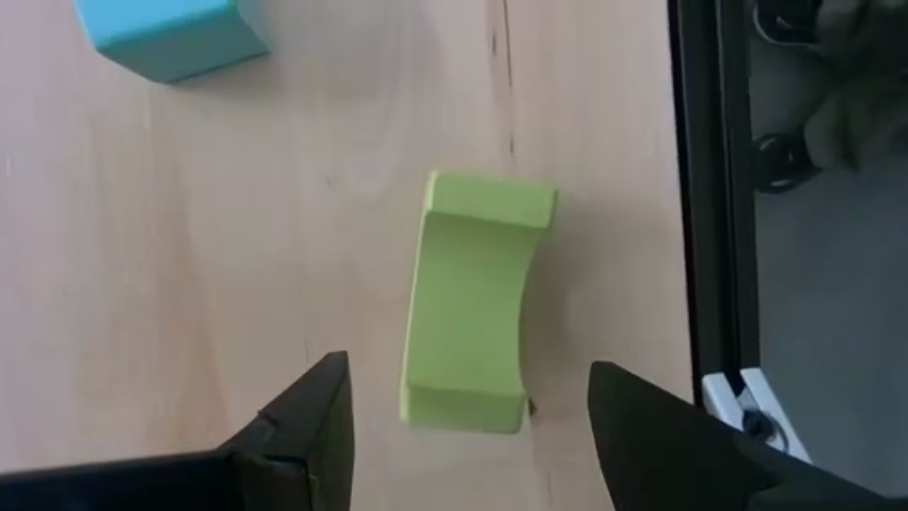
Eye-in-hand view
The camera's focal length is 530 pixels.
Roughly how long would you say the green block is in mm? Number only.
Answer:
58
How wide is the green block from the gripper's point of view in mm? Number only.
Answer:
27
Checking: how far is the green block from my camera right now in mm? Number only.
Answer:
128
